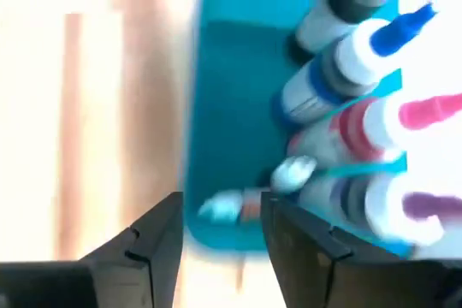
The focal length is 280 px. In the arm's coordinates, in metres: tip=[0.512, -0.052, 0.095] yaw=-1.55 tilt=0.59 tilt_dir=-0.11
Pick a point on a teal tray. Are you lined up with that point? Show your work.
Teal tray: at (229, 128)
Where the gripper would land: (206, 207)
Error right in the picture ≈ 0.019 m
Error up in the picture ≈ 0.059 m
Picture right, in the arm's axes = (cos(yaw), sin(yaw)) = (cos(-1.55), sin(-1.55)) = (0.021, -1.000)
Picture up, in the arm's axes = (-sin(yaw), cos(yaw)) = (1.000, 0.021)
Move = error right × picture right + error up × picture up = 0.019 × (0.021, -1.000) + 0.059 × (1.000, 0.021) = (0.059, -0.018) m
Goal = tip + move = (0.512, -0.052) + (0.059, -0.018) = (0.571, -0.070) m
Length of the move = √(0.059² + (-0.018)²) = 0.062 m
Lined up (within 0.02 m)? 0.062 ≥ 0.02, so no
